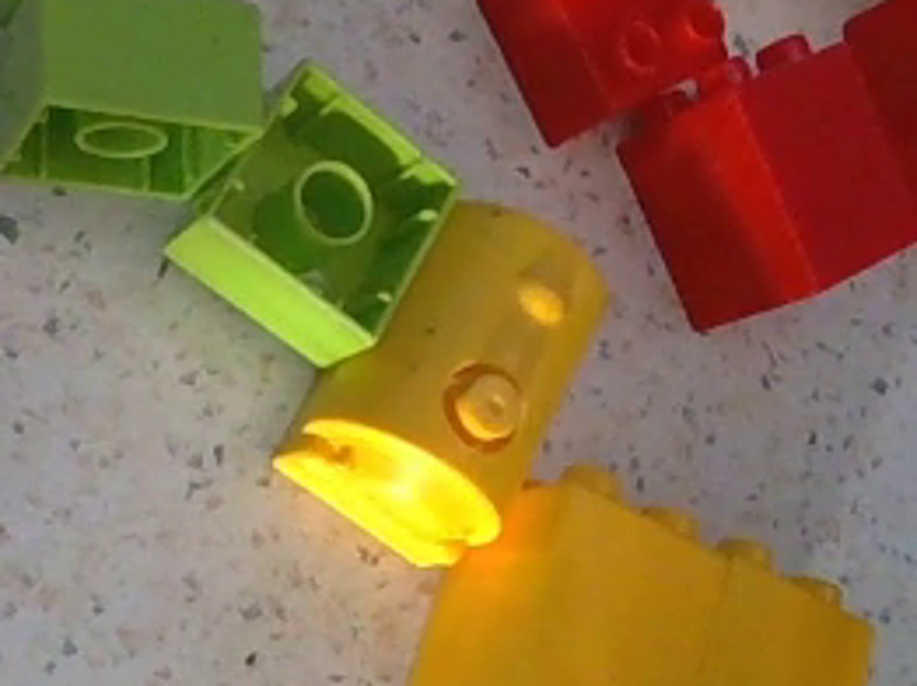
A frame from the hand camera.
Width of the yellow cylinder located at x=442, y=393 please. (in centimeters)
2.8 cm
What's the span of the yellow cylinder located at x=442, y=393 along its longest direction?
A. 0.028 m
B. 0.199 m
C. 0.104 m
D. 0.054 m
D
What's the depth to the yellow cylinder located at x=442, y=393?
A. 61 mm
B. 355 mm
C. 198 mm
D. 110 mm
C
